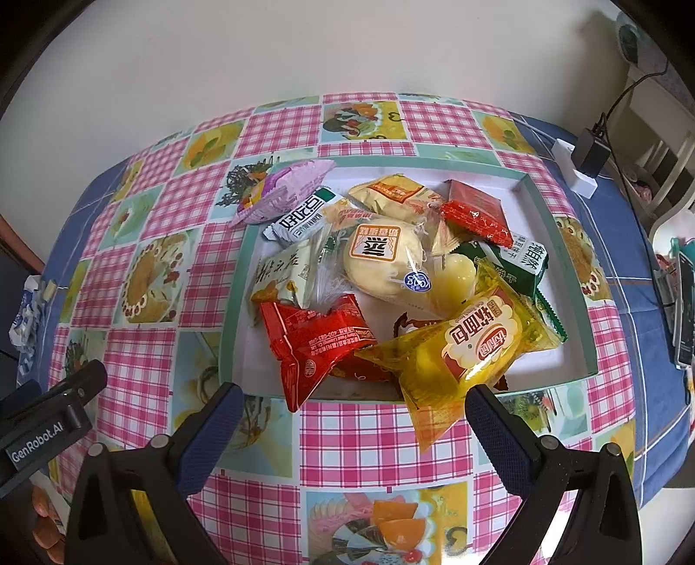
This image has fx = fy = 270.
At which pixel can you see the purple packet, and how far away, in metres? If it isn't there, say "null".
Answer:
(282, 191), 0.18 m
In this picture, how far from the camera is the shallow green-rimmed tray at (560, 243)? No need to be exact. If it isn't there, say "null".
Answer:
0.19 m.
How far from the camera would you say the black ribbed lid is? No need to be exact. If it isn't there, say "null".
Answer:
null
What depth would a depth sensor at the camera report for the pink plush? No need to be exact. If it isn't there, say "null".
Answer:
null
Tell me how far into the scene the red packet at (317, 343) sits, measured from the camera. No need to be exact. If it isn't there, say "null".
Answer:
0.14 m.
